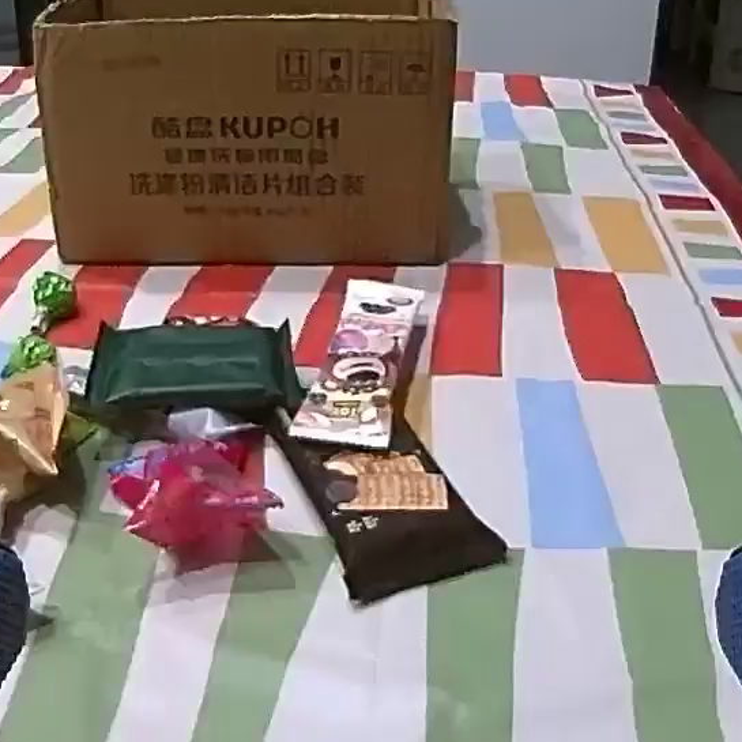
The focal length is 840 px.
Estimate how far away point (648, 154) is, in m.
0.685
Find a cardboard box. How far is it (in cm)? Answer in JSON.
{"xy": [221, 119], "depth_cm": 44.7}
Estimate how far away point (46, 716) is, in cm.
23.2
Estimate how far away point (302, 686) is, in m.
0.252
